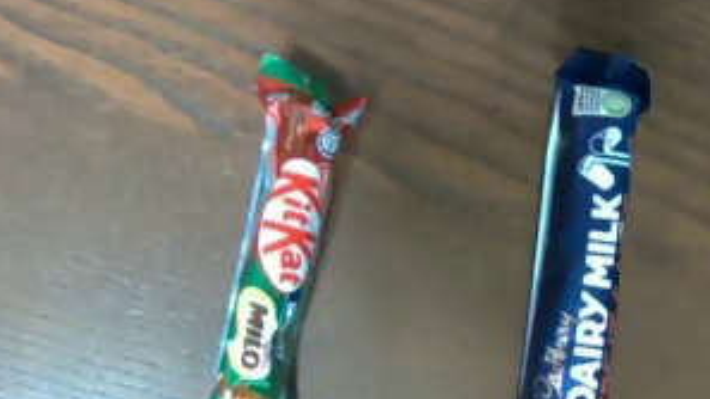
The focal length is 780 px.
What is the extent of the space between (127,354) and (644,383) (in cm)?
18.1

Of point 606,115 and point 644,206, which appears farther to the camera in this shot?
point 644,206

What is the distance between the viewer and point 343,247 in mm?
269

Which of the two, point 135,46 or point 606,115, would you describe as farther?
point 135,46

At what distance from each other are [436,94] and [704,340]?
0.437 ft

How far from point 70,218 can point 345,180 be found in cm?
9.2

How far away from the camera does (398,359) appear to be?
0.871 feet

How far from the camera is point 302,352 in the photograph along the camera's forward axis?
0.264 meters

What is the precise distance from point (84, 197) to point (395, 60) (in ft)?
0.378

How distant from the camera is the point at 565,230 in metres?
0.253

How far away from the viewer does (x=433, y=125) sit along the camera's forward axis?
0.908ft

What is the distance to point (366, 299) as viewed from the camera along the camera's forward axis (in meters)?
0.268

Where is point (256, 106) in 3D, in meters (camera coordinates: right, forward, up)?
(-0.033, 0.274, 0.031)

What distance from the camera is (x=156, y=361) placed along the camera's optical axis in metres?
0.261

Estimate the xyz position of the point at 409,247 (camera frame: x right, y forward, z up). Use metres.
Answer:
(0.020, 0.271, -0.017)

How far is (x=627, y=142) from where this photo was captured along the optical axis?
9.90 inches

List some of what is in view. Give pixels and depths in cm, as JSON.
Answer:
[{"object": "KitKat bar", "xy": [266, 285], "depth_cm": 23.5}, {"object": "Dairy Milk bar", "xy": [586, 273], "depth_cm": 24.7}]
